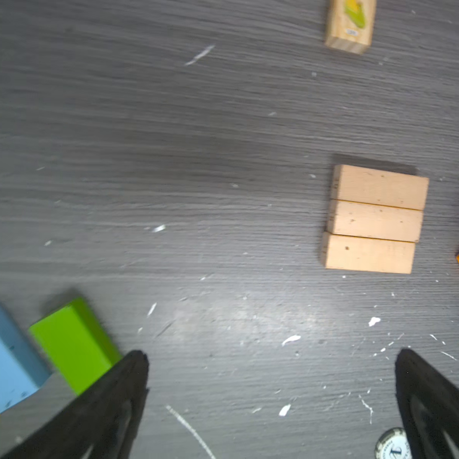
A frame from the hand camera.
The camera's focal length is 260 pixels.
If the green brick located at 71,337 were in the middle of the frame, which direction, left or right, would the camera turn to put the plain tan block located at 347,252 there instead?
Right
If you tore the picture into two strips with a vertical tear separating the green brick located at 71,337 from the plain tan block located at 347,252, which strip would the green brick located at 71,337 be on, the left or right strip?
Left
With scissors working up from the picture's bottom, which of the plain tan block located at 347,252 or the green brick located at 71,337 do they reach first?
The green brick
